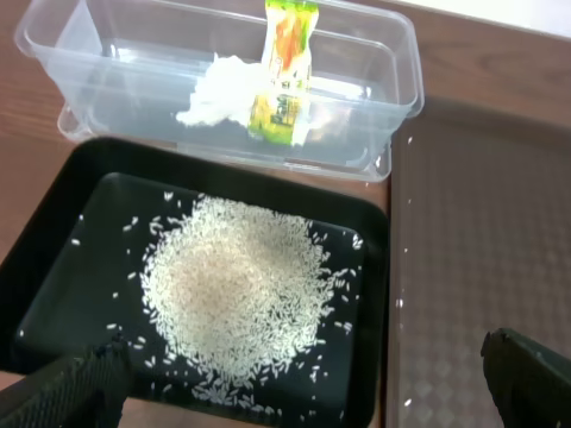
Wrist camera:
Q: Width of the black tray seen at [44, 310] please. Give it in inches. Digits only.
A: 7.6
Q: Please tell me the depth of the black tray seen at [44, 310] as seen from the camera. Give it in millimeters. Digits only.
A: 292
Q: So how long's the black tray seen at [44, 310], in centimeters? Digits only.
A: 28.2
